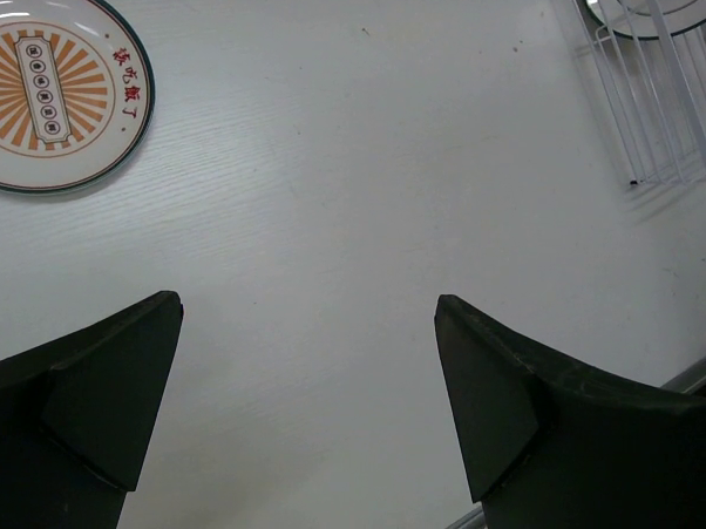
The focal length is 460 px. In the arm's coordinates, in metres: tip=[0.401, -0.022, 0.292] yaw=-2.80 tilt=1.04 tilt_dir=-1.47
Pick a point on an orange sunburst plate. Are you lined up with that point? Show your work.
Orange sunburst plate: pixel (43, 78)
Going straight down, the gripper lands at: (201, 303)
Error right in the image ≈ -0.132 m
Error up in the image ≈ 0.182 m
Image right, in the arm's axes = (cos(yaw), sin(yaw)) = (cos(-2.80), sin(-2.80)) = (-0.942, -0.335)
Image up, in the arm's axes = (-sin(yaw), cos(yaw)) = (0.335, -0.942)
Move = error right * image right + error up * image up = -0.132 * (-0.942, -0.335) + 0.182 * (0.335, -0.942) = (0.185, -0.127) m
Target = tip + move = (0.401, -0.022) + (0.185, -0.127) = (0.586, -0.149) m
Distance to move = sqrt(0.185^2 + (-0.127)^2) = 0.224 m
Lined up (within 0.02 m)? 0.224 >= 0.02, so no
